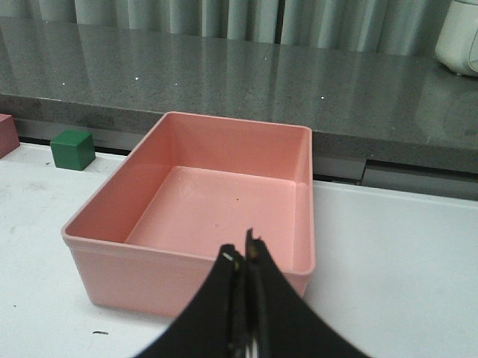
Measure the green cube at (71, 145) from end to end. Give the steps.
True size ≈ 7.2 cm
Edges: (69, 130), (76, 170)
Size in the image = √((76 - 69)² + (170 - 130)²) = 41 px
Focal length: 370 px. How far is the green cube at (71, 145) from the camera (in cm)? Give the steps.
Distance from the camera = focal length · true size / size in the image = 370 · 7.2 / 41 = 65.0 cm
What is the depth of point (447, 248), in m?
0.508
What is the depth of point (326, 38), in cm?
111.5
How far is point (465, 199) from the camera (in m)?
0.620
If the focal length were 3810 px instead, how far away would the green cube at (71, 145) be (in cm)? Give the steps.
Distance from the camera = focal length · true size / size in the image = 3810 · 7.2 / 41 = 669.1 cm
